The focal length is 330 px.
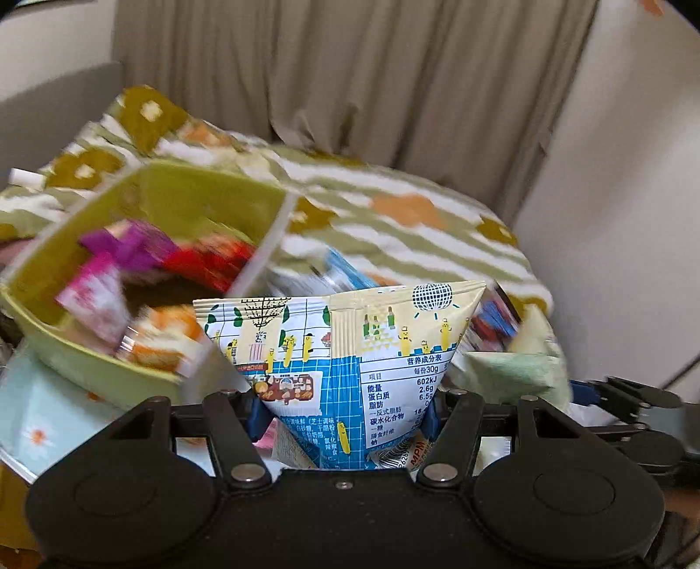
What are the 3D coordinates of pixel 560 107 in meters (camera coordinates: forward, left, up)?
(1.020, -0.967, 0.885)

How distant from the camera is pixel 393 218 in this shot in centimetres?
101.0

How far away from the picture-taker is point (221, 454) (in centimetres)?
6.7

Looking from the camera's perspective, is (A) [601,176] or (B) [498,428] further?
(A) [601,176]

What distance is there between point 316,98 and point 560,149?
106.5cm

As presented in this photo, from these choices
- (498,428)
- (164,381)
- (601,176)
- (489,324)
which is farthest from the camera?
(601,176)

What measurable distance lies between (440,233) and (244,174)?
684 mm

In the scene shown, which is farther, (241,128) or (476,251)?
(241,128)

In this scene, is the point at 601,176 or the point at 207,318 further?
the point at 601,176

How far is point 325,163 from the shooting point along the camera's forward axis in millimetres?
1174

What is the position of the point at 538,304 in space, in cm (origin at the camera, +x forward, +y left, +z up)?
(83.0, -56.4, 0.0)

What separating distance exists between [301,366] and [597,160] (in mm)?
1295

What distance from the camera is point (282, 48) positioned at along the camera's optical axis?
3.167 feet

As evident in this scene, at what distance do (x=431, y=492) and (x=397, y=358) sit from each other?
2.35 inches

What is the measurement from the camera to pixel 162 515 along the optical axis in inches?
1.66

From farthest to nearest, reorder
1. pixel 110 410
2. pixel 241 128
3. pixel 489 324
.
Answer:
pixel 241 128 → pixel 489 324 → pixel 110 410

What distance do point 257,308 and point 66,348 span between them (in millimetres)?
214

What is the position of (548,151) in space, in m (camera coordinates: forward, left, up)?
(1.149, -0.924, 0.696)

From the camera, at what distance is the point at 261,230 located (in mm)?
444

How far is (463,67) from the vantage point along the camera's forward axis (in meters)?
1.035

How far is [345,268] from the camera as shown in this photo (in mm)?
408

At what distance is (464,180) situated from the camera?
4.522 feet

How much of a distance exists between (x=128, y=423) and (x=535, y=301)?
984 millimetres
